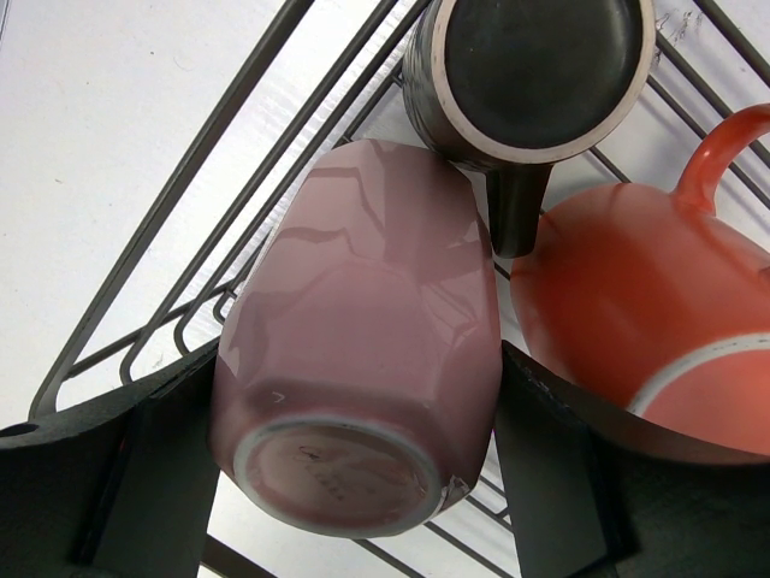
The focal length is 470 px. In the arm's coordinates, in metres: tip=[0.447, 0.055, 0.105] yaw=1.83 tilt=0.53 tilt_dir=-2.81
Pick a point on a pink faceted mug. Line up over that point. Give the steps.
Pink faceted mug: pixel (356, 382)
Spot straight below the gripper: (364, 348)
Offset right in the image: about 0.004 m
Offset up in the image: about 0.020 m, after correcting for the viewing angle (in raw pixels, the point is below the landing spot)
Image right, in the arm's axes = (cos(yaw), sin(yaw)) = (cos(1.83), sin(1.83)) = (-0.256, 0.967)
Image up, in the arm's axes = (-sin(yaw), cos(yaw)) = (-0.967, -0.256)
Move = offset right * image right + offset up * image up = 0.004 * (-0.256, 0.967) + 0.020 * (-0.967, -0.256) = (-0.020, -0.001) m
Target = tip + move = (0.447, 0.055) + (-0.020, -0.001) = (0.427, 0.054) m
Length of the move = sqrt((-0.020)^2 + (-0.001)^2) = 0.02002 m
Already lined up (within 0.02 m)? 0.02002 >= 0.02, so no
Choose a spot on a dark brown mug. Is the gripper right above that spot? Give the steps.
Dark brown mug: pixel (517, 84)
Spot straight below the gripper: (364, 348)
Offset right in the image: about 0.038 m
Offset up in the image: about 0.076 m
Image right, in the arm's axes = (cos(yaw), sin(yaw)) = (cos(1.83), sin(1.83)) = (-0.256, 0.967)
Image up, in the arm's axes = (-sin(yaw), cos(yaw)) = (-0.967, -0.256)
Move = offset right * image right + offset up * image up = 0.038 * (-0.256, 0.967) + 0.076 * (-0.967, -0.256) = (-0.083, 0.017) m
Target = tip + move = (0.447, 0.055) + (-0.083, 0.017) = (0.364, 0.072) m
Length of the move = sqrt((-0.083)^2 + 0.017^2) = 0.085 m
Lined up (within 0.02 m)? 0.085 >= 0.02, so no
